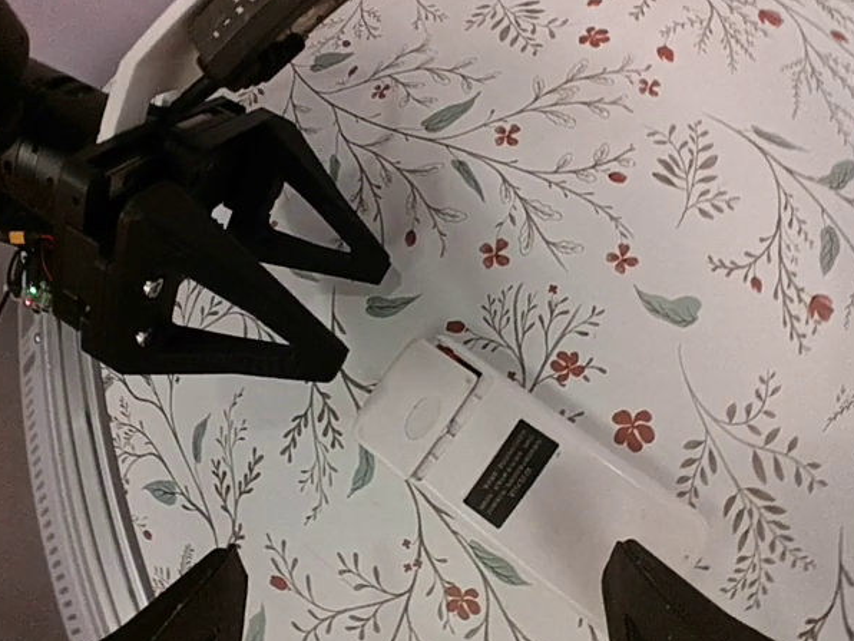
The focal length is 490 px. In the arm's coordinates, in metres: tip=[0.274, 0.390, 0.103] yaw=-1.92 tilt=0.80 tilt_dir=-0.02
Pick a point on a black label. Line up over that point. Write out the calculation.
Black label: pixel (528, 449)
Where the gripper would land: (491, 535)
Gap right in the picture: about 0.015 m
Gap up in the picture: about 0.030 m
Picture right, in the arm's axes = (cos(yaw), sin(yaw)) = (cos(-1.92), sin(-1.92)) = (-0.342, -0.940)
Picture up, in the arm's axes = (-sin(yaw), cos(yaw)) = (0.940, -0.342)
Move = gap right * picture right + gap up * picture up = 0.015 * (-0.342, -0.940) + 0.030 * (0.940, -0.342) = (0.023, -0.024) m
Target = tip + move = (0.274, 0.390) + (0.023, -0.024) = (0.297, 0.366) m
Distance to move = sqrt(0.023^2 + (-0.024)^2) = 0.033 m
Lined up before the move (within 0.02 m)? 0.033 >= 0.02, so no
